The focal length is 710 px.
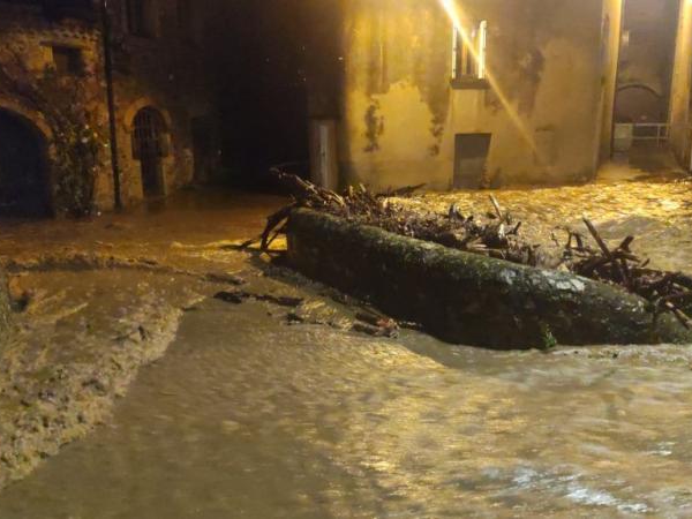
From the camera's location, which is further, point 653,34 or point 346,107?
point 653,34

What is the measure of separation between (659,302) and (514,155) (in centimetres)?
1041

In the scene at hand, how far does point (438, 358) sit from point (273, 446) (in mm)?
2264

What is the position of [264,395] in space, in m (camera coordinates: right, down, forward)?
(-0.62, 1.04, 5.46)

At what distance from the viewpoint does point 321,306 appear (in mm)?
8064

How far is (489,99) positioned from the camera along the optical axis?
15.5m

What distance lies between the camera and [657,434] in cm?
407

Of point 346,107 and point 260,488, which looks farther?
point 346,107

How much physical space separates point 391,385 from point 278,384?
903mm

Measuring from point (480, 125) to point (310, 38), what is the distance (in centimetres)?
409

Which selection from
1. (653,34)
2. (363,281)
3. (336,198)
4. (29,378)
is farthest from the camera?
(653,34)

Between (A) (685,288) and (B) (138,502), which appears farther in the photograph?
(A) (685,288)

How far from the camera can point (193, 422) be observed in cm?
488

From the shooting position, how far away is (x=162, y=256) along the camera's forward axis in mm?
10599

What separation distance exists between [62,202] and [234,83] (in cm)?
674

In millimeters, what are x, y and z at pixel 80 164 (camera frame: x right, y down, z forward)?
(-5556, -1989, 14942)

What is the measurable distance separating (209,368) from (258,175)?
14001 mm

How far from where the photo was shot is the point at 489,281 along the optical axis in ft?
20.7

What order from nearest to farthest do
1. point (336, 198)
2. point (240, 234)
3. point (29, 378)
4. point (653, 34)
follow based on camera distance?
point (29, 378), point (336, 198), point (240, 234), point (653, 34)

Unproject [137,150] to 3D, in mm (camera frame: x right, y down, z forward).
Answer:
(-4964, -2599, 17040)

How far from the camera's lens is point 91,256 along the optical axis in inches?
405

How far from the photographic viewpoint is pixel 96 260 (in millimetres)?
10119

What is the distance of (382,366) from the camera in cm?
614
